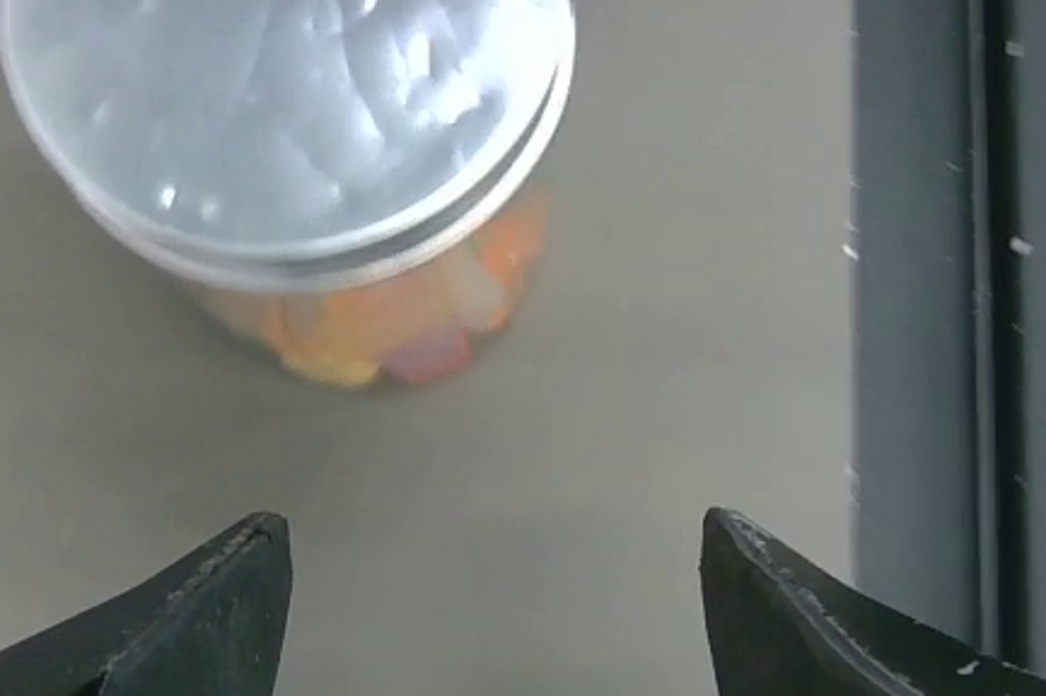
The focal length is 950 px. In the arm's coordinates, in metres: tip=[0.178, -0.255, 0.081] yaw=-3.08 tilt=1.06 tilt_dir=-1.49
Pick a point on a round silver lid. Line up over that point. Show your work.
Round silver lid: pixel (276, 39)
Going straight down, the gripper lands at: (505, 557)
Offset right in the image ≈ -0.029 m
Offset up in the image ≈ 0.068 m
Image right, in the arm's axes = (cos(yaw), sin(yaw)) = (cos(-3.08), sin(-3.08)) = (-0.998, -0.062)
Image up, in the arm's axes = (-sin(yaw), cos(yaw)) = (0.062, -0.998)
Move = offset right × image right + offset up × image up = -0.029 × (-0.998, -0.062) + 0.068 × (0.062, -0.998) = (0.033, -0.066) m
Target = tip + move = (0.178, -0.255) + (0.033, -0.066) = (0.211, -0.321) m
Length of the move = √(0.033² + (-0.066)²) = 0.074 m
Lined up already (within 0.02 m)? 0.074 ≥ 0.02, so no
